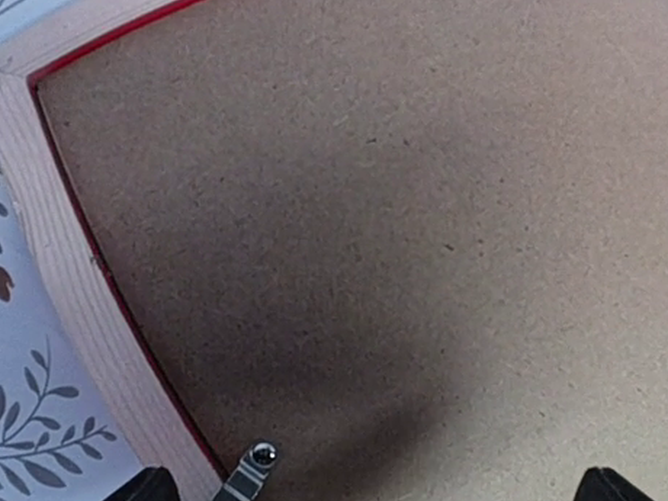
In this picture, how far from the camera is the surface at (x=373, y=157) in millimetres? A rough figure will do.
134 mm
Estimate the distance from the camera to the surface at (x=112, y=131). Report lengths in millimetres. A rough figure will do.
125 mm
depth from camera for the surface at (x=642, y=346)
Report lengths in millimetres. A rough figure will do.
140 mm
